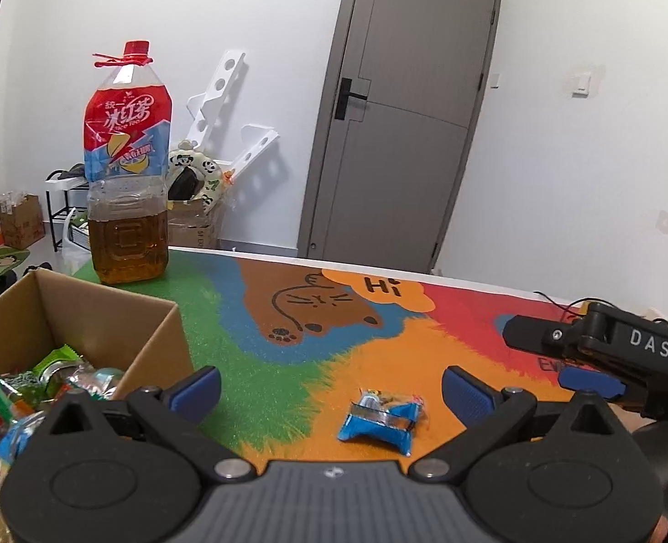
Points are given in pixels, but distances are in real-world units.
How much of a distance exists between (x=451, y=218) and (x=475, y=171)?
0.34m

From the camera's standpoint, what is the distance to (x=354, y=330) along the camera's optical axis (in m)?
0.38

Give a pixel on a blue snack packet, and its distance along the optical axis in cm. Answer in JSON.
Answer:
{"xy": [381, 419], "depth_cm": 23.8}

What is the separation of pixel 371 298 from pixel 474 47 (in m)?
1.80

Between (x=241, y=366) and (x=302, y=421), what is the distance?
8.1cm

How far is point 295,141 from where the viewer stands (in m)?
1.71

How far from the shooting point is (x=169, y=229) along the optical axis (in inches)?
60.23

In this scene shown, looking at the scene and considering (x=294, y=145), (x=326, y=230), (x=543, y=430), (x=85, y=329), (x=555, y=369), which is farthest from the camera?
(x=326, y=230)

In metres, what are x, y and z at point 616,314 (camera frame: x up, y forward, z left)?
(-0.015, 0.100, -0.113)

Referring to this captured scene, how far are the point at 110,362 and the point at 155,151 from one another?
0.23m

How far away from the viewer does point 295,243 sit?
199.3cm

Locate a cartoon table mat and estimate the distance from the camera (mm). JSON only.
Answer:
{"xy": [336, 312], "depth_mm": 404}

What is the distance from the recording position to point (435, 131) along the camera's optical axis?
1.71m

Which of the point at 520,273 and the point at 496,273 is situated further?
the point at 496,273

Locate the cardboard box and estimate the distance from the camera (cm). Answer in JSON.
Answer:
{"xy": [107, 321], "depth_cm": 20.8}

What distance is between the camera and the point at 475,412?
0.10m

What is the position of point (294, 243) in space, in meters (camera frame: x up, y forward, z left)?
(0.163, 1.992, 0.232)

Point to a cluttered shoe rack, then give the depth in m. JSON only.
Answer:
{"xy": [64, 197], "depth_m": 1.637}

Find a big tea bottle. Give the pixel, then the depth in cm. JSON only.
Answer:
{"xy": [128, 165], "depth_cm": 30.8}

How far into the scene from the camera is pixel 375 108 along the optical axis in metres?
1.65

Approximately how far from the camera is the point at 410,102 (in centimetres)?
163.2

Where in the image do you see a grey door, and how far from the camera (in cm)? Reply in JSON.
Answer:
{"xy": [394, 120], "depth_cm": 168.0}

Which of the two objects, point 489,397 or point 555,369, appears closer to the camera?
point 489,397
